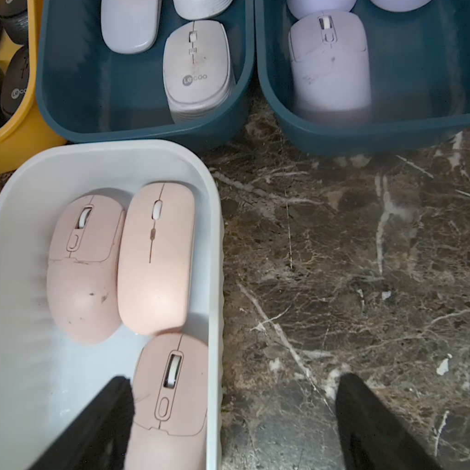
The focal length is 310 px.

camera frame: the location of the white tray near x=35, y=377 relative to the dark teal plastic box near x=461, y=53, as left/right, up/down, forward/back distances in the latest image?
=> Left 32.7 cm, down 23.2 cm and forward 0.2 cm.
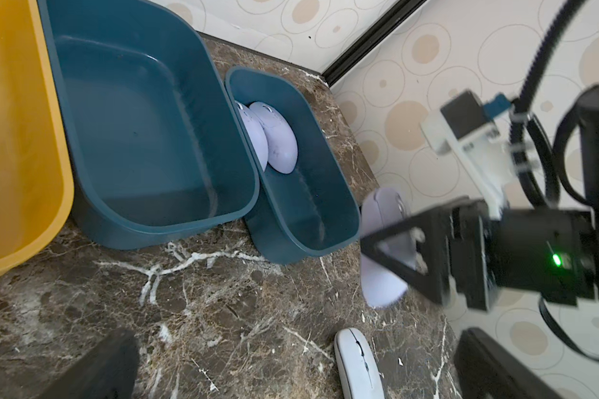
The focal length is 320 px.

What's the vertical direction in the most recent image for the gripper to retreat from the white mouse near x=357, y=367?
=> Up.
